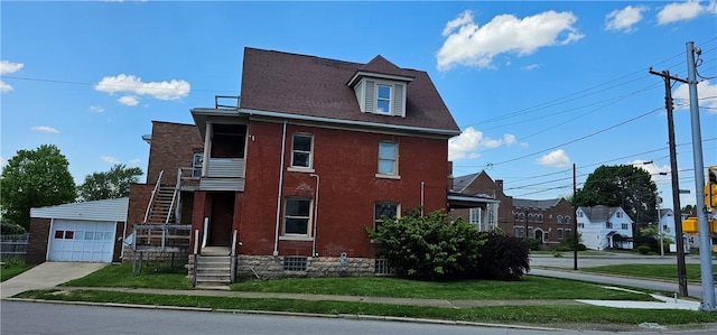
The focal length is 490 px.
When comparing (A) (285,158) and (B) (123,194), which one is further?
(B) (123,194)

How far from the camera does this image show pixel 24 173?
45844mm

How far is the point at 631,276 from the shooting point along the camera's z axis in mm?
30766

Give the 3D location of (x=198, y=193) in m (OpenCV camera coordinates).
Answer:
(-6.21, 1.00, 19.08)

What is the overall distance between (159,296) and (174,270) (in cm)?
692

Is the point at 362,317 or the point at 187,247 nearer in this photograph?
the point at 362,317

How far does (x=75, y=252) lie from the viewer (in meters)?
24.6

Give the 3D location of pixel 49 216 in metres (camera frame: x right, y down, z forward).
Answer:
(-15.42, 2.46, 24.50)

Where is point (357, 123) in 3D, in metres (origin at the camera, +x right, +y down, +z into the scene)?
(-0.02, -1.83, 20.58)

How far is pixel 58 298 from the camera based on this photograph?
13.6m

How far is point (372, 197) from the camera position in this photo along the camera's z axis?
20672 mm

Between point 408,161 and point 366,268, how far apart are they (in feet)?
16.1

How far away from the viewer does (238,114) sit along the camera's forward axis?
19594 mm

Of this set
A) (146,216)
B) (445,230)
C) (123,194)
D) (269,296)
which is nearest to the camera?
(269,296)

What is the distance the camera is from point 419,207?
20.8 meters

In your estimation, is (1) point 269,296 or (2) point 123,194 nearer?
(1) point 269,296

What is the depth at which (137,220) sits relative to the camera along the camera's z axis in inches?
976

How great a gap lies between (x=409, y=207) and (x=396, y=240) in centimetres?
243

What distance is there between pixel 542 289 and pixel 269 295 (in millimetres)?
9295

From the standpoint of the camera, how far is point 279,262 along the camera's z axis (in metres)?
19.1

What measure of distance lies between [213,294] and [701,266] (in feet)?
46.3

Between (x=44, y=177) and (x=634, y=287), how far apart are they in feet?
160

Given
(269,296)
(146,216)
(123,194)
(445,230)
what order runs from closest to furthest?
(269,296) < (445,230) < (146,216) < (123,194)
